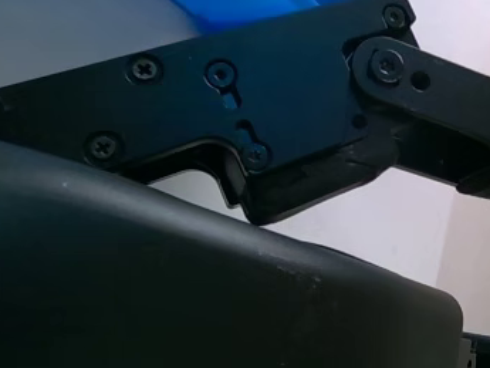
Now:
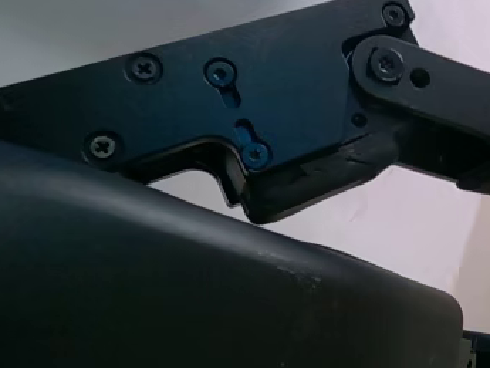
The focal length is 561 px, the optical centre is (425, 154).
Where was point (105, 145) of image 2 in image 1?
on the gripper
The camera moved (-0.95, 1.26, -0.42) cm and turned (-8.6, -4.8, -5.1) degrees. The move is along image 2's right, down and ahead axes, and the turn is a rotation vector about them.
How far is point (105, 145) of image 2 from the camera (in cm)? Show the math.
Match in image 1: it moves with the camera, so can't triangulate
Depth: about 7.1 cm
